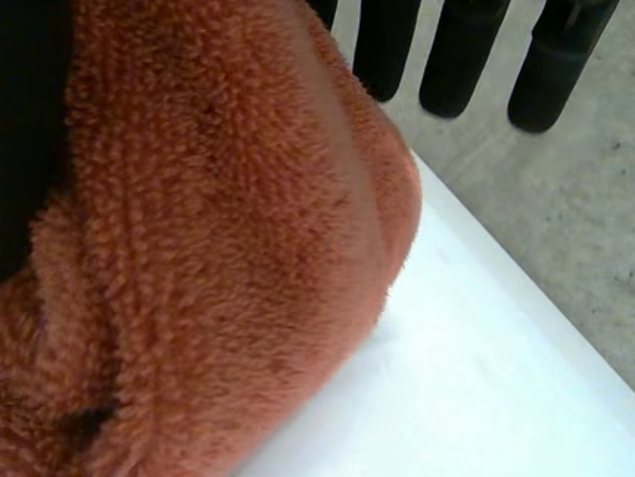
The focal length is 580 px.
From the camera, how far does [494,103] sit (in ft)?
2.13

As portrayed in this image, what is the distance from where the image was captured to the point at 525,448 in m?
0.26

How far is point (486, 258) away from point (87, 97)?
1.573 feet

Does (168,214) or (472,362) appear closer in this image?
(168,214)

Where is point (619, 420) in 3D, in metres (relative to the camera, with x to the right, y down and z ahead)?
(0.222, 0.134, 0.431)

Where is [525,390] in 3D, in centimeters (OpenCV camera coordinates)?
(11.4, 8.4, 32.2)

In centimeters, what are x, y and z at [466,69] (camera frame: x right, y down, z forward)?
(3.7, -4.3, 14.7)

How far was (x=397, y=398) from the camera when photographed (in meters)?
0.21

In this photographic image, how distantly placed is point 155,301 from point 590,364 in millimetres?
515

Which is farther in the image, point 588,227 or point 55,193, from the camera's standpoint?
point 588,227

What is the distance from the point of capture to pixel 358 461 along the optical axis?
0.17 meters

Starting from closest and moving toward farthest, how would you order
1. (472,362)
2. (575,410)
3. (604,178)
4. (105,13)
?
(105,13) < (472,362) < (575,410) < (604,178)

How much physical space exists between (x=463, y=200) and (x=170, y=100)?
0.61 m

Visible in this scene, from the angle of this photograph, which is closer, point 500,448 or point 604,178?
point 500,448

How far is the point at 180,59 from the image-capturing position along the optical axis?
79mm

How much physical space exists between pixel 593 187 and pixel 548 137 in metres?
0.07

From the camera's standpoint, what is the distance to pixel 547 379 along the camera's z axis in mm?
371

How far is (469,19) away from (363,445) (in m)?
0.12

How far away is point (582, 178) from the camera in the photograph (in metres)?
0.60

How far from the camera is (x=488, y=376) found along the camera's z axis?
0.30 metres

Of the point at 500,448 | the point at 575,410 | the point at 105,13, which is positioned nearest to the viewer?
the point at 105,13

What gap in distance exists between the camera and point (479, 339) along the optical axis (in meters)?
0.33

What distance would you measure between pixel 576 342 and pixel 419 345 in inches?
13.80
